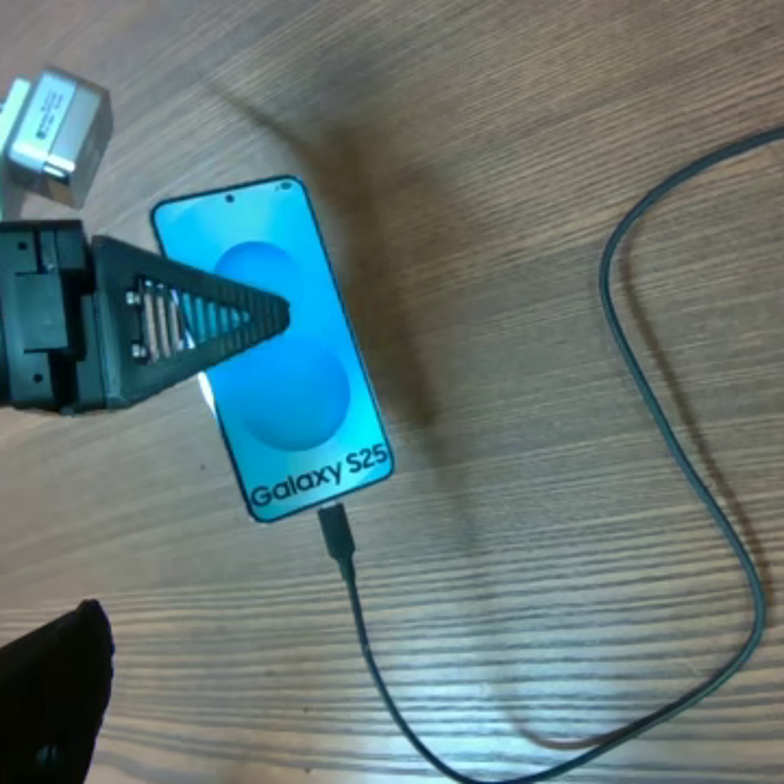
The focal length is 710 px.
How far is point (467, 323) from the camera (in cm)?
33.1
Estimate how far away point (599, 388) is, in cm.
30.7
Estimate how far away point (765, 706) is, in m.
0.293
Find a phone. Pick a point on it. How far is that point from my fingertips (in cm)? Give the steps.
Where the fingertips would meet: at (450, 649), depth ≈ 9.5 cm
Phone: at (288, 393), depth ≈ 31.4 cm
Ahead = object depth - fingertip depth = 31.4 - 9.5 = 21.9 cm
Right of the fingertips ≈ -7.3 cm
Down from the fingertips ≈ -3.3 cm
Straight-line distance = sqrt(ahead^2 + right^2 + down^2) = sqrt(21.9^2 + (-7.3)^2 + (-3.3)^2) = 23.3 cm
